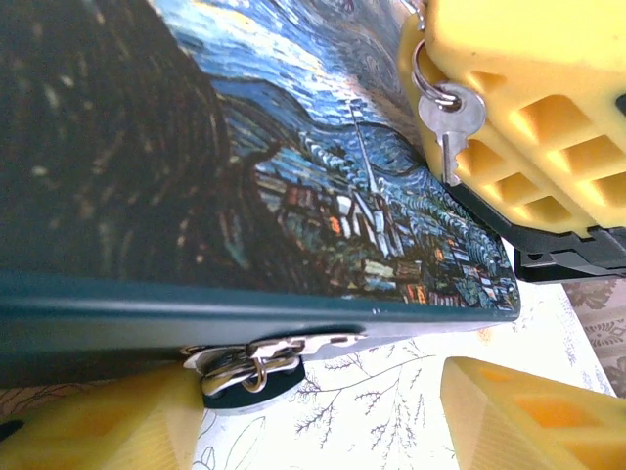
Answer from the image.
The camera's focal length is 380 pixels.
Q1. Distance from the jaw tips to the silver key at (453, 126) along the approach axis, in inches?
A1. around 0.6 inches

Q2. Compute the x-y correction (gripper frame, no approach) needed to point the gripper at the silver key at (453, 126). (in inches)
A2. 1.1 inches right / 2.3 inches up

